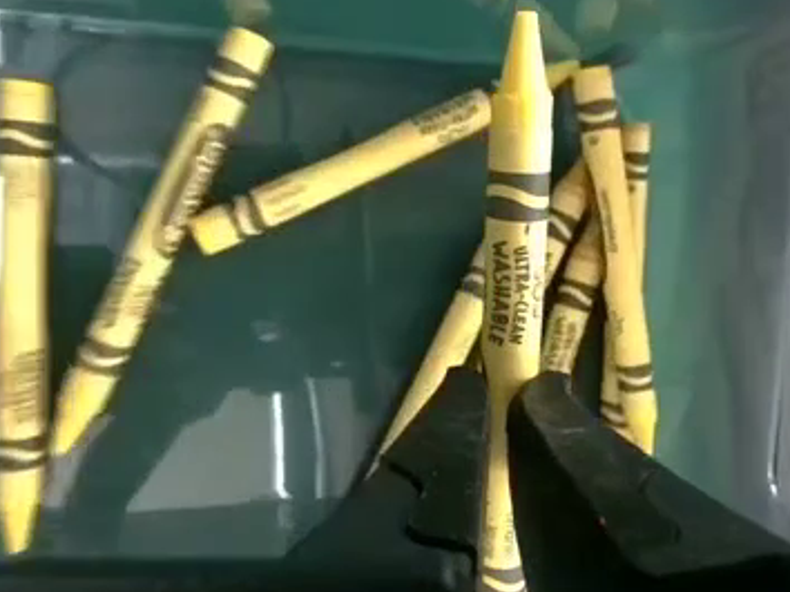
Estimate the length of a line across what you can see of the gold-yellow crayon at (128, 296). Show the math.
Physical span ≈ 9.4 cm
Edges: (55, 454), (253, 31)
Span in pixels = √((253 − 55)² + (454 − 31)²) = 467 px
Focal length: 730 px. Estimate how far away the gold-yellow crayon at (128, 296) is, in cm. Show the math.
Depth = focal length × physical span / span in pixels = 730 × 9.4 / 467 = 14.7 cm
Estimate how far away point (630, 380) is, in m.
0.172
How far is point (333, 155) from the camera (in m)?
0.158
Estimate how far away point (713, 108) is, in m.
0.179
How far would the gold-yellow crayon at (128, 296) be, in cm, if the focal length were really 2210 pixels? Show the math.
Depth = focal length × physical span / span in pixels = 2210 × 9.4 / 467 = 44.5 cm
